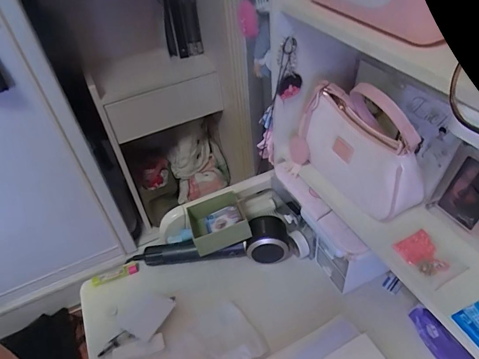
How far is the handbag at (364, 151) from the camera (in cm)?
52.1
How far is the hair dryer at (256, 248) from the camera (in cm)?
64.3
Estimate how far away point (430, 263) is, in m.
0.457
